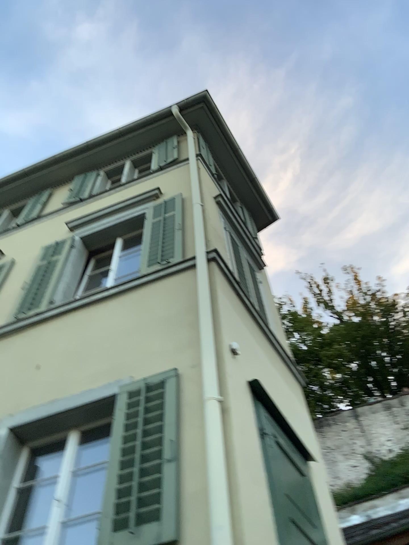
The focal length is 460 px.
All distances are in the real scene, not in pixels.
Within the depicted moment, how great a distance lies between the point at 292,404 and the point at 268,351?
1.95ft

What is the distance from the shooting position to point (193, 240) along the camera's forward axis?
454cm

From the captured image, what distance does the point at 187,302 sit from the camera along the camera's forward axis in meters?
3.98

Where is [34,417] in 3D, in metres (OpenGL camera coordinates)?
(-1.32, -1.17, -3.56)

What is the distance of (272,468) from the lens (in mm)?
3064

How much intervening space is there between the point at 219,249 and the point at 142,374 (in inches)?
66.8

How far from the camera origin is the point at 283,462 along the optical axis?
128 inches

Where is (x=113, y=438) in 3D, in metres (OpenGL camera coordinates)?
(-0.59, -1.12, -2.96)

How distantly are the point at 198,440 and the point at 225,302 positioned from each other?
4.83 ft

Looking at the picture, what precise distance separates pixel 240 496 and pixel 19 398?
2261 millimetres

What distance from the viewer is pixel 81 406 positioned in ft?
11.3

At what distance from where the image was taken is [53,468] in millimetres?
3719

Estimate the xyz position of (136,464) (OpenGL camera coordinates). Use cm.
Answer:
(-40, -116, -269)

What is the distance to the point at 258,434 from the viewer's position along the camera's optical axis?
3.15m

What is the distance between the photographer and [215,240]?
4762 mm

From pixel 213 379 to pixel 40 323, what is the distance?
2.36 m

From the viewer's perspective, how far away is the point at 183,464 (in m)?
2.61

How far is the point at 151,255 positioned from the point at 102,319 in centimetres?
96
